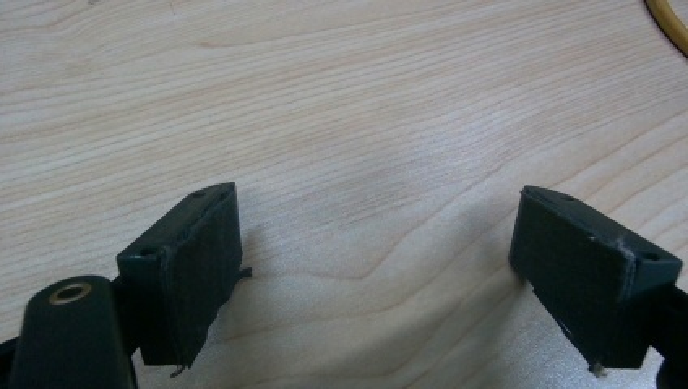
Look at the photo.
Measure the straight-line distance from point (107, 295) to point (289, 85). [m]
~0.119 metres
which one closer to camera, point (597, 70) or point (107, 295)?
Point (107, 295)
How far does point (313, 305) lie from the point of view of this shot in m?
~0.124 metres
